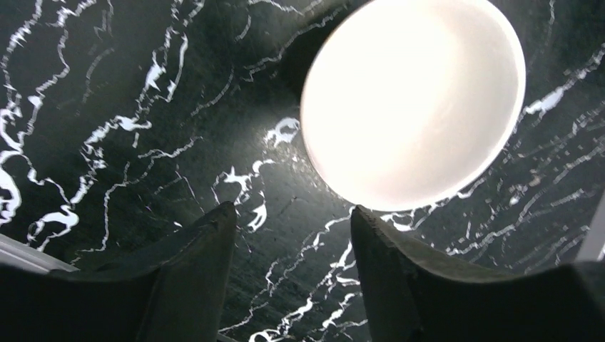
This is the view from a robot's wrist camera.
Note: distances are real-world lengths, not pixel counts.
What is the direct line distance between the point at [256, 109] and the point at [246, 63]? Approximately 0.031 meters
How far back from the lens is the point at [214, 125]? Approximately 0.213 meters
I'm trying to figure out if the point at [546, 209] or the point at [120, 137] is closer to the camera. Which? The point at [120, 137]
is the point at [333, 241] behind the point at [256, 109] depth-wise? Yes
